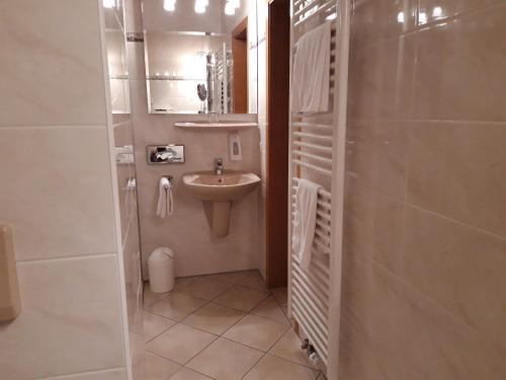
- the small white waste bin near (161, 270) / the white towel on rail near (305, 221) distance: 1.31 metres
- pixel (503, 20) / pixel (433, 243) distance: 0.78 metres
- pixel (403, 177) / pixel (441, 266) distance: 0.36 metres
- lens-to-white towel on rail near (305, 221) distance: 2.82 metres
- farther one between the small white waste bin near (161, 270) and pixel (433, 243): the small white waste bin near (161, 270)
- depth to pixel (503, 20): 1.84 metres
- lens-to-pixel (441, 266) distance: 2.06 metres
